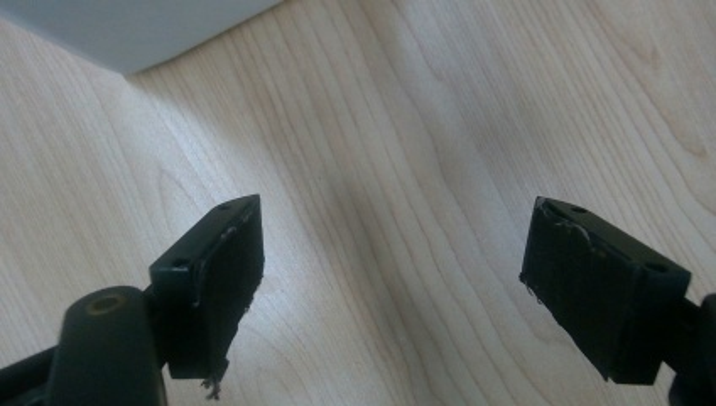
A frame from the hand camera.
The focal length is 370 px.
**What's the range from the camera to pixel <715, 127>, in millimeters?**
170 millimeters

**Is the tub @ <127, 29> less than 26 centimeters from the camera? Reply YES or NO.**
YES

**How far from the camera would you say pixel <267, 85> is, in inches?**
6.4 inches

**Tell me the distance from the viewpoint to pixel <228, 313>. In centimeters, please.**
7.7 centimeters

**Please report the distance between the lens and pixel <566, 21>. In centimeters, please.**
16.7 centimeters

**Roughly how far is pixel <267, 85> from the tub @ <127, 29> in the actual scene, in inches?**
2.1 inches

